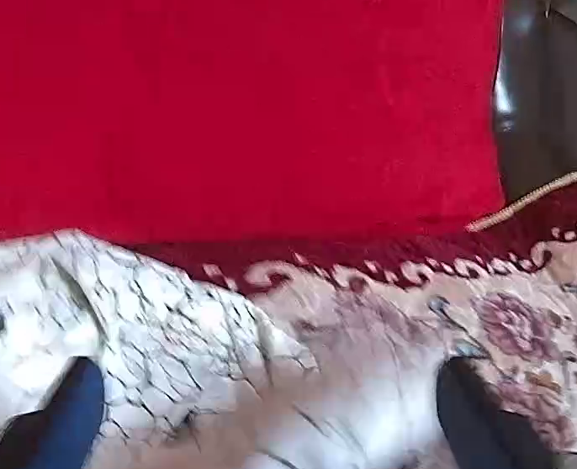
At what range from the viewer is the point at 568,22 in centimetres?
102.9

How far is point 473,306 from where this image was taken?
0.57 m

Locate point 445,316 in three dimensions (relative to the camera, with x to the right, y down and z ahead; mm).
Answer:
(168, 88, 533)

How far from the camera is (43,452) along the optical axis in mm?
81

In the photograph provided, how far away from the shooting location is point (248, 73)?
1.533ft

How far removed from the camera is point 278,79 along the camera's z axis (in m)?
0.49

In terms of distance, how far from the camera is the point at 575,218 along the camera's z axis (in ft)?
2.52

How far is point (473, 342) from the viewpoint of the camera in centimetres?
51.6

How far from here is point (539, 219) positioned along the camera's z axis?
2.566 ft

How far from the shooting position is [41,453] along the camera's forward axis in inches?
3.17
